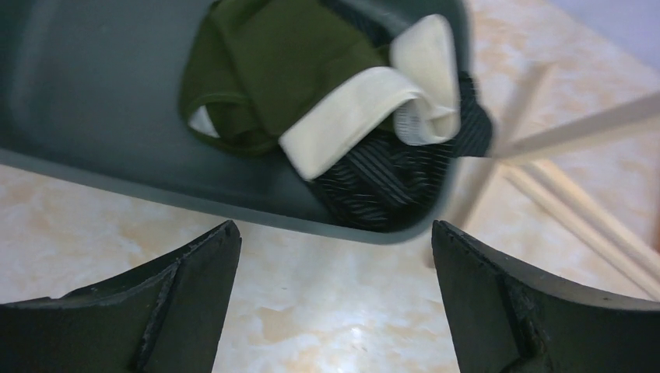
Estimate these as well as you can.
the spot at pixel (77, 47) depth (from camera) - 26.3 cm
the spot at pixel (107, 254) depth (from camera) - 24.8 cm
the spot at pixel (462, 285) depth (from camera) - 11.3 cm
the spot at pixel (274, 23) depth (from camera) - 25.1 cm
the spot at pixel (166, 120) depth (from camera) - 27.2 cm
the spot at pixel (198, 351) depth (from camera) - 10.4 cm
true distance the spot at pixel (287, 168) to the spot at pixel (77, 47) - 19.1 cm
